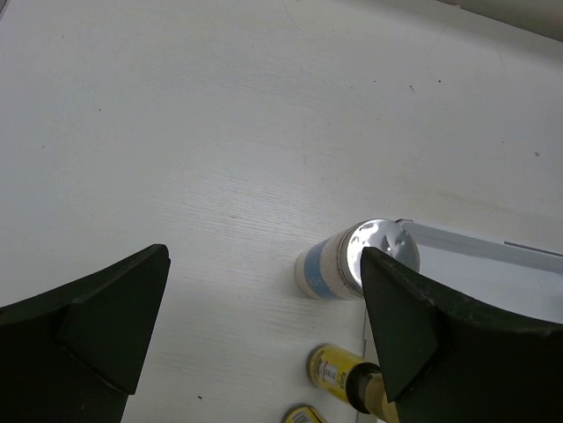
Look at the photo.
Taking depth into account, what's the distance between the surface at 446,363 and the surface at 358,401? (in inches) 8.1 inches
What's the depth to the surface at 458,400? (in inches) 2.8 inches
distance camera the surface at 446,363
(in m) 0.073 metres
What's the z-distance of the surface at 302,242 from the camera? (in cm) 39.1 centimetres
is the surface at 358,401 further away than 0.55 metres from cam nope
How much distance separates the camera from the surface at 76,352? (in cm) 8.3 centimetres
